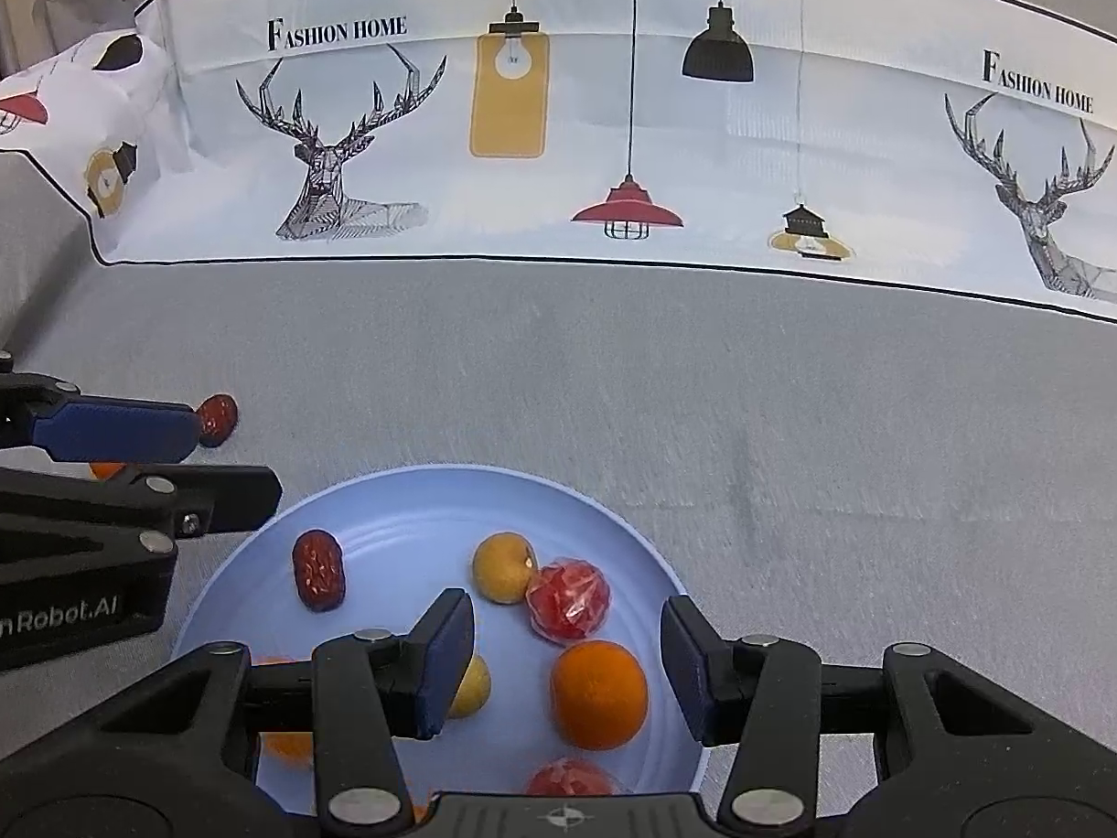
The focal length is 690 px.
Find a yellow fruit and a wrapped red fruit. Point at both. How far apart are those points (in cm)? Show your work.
Yellow fruit: pixel (503, 564), depth ≈ 26.3 cm
Wrapped red fruit: pixel (570, 599), depth ≈ 24.7 cm
Offset in the image plane ≈ 2.8 cm
Depth offset = 26.3 − 24.7 = 1.6 cm
Distance = √(offset in the image plane² + depth offset²) = √(2.8² + 1.6²) = 3.2 cm
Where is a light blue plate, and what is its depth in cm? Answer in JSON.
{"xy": [629, 531], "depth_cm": 26.8}
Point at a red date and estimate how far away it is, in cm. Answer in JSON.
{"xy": [318, 569], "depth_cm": 26.2}
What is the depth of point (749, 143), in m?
0.501
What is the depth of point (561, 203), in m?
0.506
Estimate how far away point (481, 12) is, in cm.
47.9
